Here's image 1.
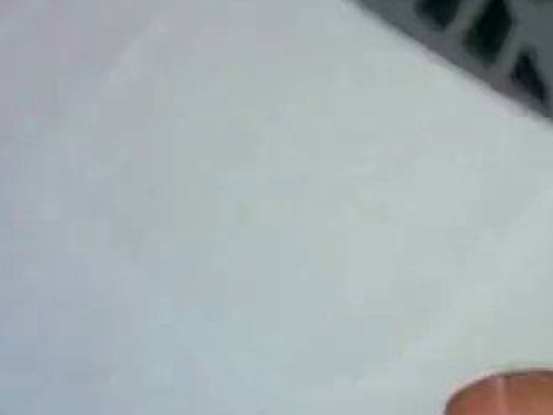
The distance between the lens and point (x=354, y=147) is 17.0 cm.
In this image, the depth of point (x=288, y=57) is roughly 16.3 cm.
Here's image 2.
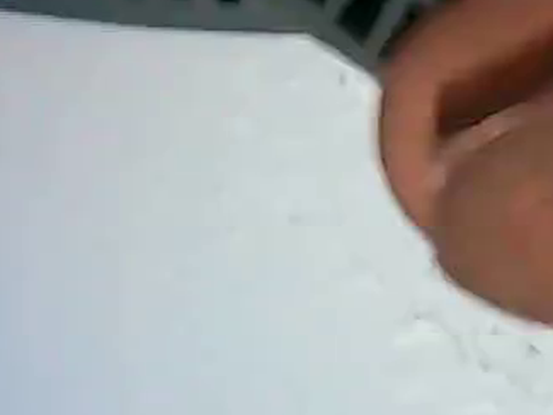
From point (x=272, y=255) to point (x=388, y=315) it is 4.3 cm.
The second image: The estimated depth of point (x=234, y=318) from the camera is 24.4 cm.
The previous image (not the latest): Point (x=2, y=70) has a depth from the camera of 17.0 cm.
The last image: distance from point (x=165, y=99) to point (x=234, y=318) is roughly 7.0 cm
